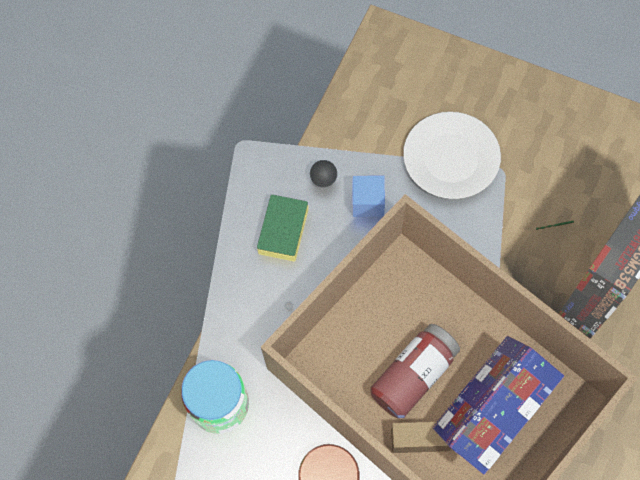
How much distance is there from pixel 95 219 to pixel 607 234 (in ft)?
4.547

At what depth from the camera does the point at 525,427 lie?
1386mm

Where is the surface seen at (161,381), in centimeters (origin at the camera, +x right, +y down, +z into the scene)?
(-37.1, 33.1, 229.8)

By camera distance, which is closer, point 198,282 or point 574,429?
point 574,429

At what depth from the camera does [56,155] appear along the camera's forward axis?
8.280ft

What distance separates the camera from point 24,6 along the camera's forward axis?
8.844 ft

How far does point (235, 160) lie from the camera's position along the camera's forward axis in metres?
1.554

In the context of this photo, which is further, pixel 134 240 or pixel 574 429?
pixel 134 240

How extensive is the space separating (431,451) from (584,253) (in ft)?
1.260

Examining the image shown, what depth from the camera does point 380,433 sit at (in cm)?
138.7

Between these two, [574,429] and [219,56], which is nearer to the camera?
[574,429]

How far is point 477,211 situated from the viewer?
1513mm

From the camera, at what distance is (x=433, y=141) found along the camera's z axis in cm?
155.4

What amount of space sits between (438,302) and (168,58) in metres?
1.426

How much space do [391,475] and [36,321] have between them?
1293 mm

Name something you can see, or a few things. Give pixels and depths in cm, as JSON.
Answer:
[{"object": "plate", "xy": [452, 155], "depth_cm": 154.4}, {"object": "block", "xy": [368, 196], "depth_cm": 147.4}]

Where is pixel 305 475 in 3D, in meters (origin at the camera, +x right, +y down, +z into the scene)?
(-0.020, 0.320, 1.336)

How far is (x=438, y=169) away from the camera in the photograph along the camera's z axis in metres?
1.536
